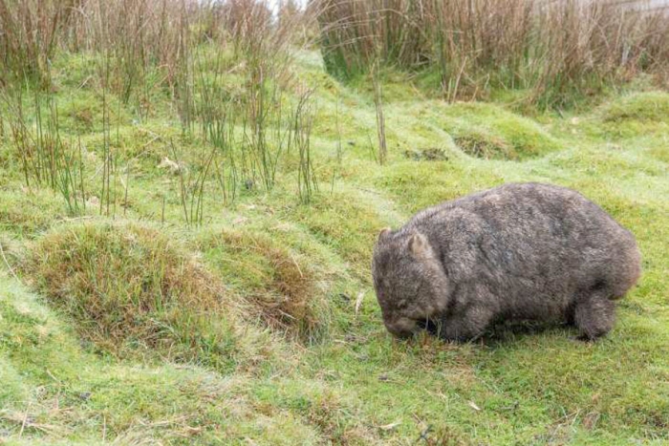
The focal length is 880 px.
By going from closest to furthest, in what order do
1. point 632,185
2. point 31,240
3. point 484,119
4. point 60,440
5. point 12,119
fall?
point 60,440 → point 31,240 → point 12,119 → point 632,185 → point 484,119

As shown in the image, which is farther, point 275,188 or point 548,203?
point 275,188

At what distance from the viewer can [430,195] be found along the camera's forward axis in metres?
6.71

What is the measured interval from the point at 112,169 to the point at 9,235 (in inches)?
56.3

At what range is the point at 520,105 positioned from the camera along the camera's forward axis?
953 centimetres

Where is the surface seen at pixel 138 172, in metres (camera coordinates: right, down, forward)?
(-1.39, -0.36, 6.23)

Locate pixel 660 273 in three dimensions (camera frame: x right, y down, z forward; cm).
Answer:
(212, 33, 572)

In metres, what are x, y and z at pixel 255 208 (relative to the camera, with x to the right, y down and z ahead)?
(-0.52, -0.10, 5.84)

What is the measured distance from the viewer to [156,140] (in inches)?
257

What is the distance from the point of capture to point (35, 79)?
20.7ft

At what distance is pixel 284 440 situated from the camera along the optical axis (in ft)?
11.9

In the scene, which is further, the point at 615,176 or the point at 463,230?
the point at 615,176

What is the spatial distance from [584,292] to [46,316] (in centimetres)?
289

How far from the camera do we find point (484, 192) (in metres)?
5.23

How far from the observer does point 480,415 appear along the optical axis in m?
4.29

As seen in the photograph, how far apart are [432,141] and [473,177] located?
96 centimetres

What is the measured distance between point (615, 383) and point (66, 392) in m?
2.66

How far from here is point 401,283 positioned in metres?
4.70

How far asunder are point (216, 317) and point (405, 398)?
1.01m

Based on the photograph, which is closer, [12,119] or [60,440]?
[60,440]

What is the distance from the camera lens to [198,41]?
785 cm

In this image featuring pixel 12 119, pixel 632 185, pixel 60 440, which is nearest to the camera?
pixel 60 440

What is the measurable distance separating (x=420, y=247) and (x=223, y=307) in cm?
111
